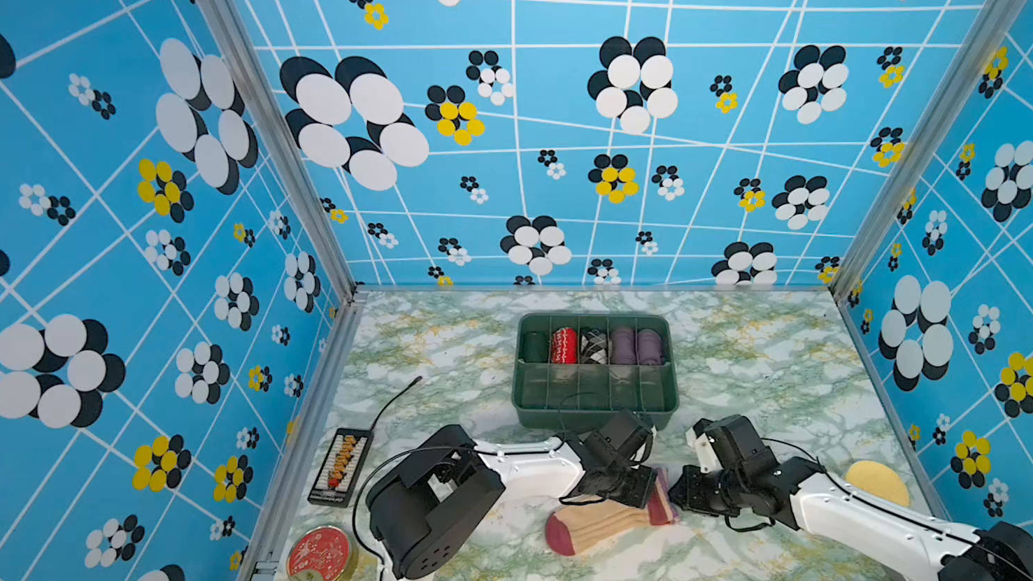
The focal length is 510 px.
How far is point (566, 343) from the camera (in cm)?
104.8
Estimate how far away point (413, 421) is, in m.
1.007
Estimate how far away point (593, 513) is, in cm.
88.0
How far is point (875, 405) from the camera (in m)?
1.023
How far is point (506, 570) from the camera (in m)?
0.832
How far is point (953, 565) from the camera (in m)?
0.445
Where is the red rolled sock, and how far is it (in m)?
(565, 340), 1.054 m
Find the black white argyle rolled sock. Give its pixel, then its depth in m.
(592, 342), 1.040 m
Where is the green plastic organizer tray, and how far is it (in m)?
(624, 396), 1.044 m
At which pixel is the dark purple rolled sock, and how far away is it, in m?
(650, 342), 1.042 m
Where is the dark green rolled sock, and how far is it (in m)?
(535, 343), 1.057 m
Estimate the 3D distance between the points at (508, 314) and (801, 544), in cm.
72.8
